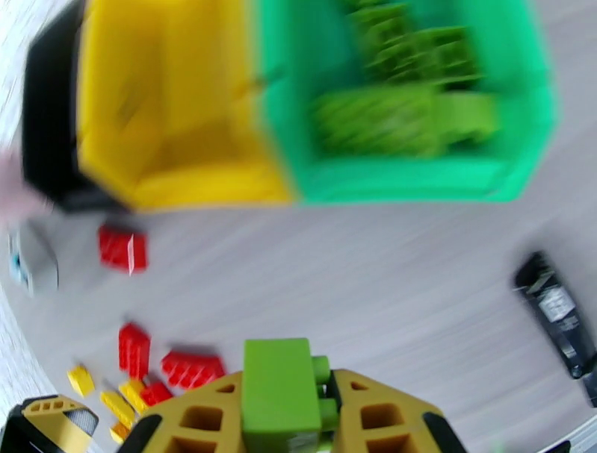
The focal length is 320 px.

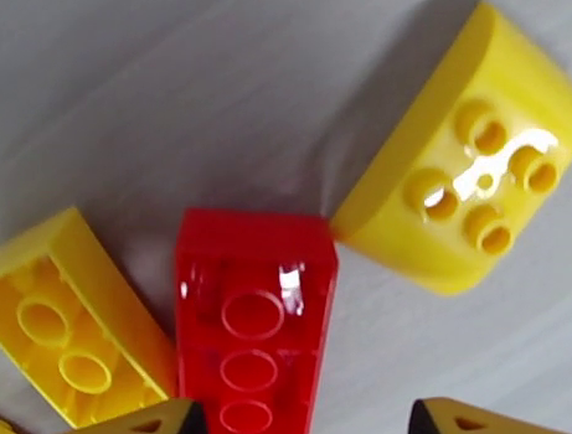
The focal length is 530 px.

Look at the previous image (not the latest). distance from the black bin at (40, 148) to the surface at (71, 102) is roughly 5.9 cm
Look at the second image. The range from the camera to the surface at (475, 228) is 10.0 cm.
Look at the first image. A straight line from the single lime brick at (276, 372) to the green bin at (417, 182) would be 10.8 cm long.
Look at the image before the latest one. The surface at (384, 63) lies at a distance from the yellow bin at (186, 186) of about 13.1 cm.
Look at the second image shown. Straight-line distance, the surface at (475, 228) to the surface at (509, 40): 3.8 cm.
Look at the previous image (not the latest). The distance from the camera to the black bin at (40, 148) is 19.9 cm.
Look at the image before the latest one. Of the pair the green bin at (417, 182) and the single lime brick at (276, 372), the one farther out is the green bin.
